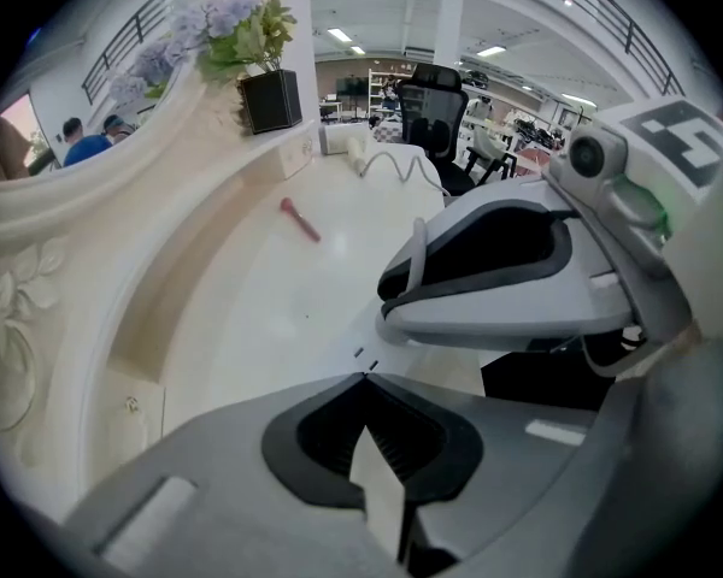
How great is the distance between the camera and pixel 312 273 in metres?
0.201

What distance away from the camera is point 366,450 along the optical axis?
0.362 ft

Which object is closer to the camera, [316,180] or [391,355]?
[391,355]

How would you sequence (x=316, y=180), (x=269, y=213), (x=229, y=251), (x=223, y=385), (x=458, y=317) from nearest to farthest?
(x=458, y=317) → (x=223, y=385) → (x=229, y=251) → (x=269, y=213) → (x=316, y=180)

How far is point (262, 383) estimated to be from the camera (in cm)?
13.9

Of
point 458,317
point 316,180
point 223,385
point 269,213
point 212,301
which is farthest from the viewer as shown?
point 316,180

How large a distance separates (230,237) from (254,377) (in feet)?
0.705

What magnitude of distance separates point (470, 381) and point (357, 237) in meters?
0.205

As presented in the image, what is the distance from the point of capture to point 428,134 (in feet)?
3.456

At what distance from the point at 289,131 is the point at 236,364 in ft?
1.290

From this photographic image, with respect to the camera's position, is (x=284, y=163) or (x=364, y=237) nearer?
(x=364, y=237)

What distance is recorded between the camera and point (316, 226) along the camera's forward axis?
0.809 ft

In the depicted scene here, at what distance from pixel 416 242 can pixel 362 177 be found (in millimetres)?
308

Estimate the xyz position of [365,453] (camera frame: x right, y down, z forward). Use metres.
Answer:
(0.002, 0.125, 0.110)

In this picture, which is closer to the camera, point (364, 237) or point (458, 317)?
point (458, 317)

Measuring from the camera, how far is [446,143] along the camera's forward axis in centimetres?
107.8

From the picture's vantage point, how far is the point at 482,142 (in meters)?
1.179

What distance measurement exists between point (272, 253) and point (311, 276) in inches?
2.76

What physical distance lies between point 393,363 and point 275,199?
327 millimetres

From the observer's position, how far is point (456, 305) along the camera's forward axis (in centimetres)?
7.2

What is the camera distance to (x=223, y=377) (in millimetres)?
139

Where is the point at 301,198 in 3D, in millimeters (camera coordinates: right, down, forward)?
(-106, -160, 291)

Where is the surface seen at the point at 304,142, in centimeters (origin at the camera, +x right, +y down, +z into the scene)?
(-13.3, -33.6, 33.8)
